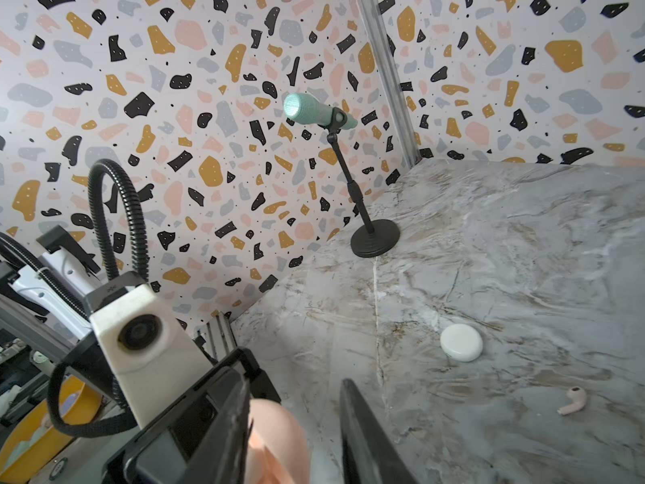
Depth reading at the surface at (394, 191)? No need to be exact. 785 millimetres.
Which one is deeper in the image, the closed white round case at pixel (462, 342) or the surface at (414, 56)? The surface at (414, 56).
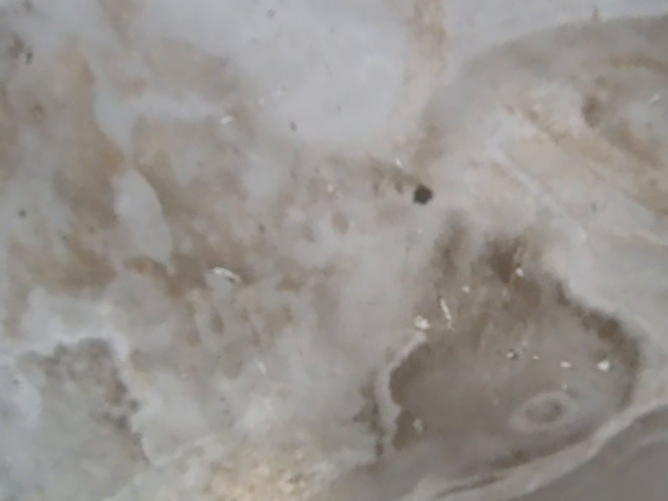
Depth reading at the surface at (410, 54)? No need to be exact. 93 millimetres.
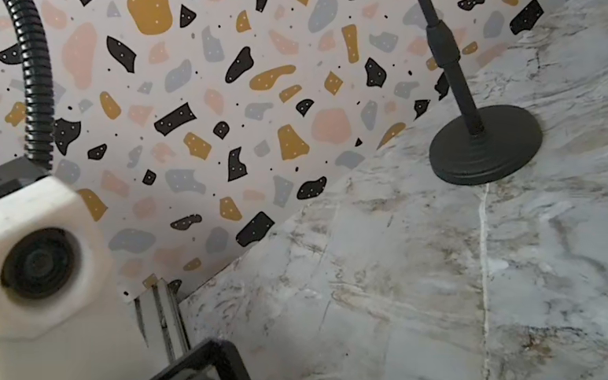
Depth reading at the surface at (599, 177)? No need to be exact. 521 millimetres.
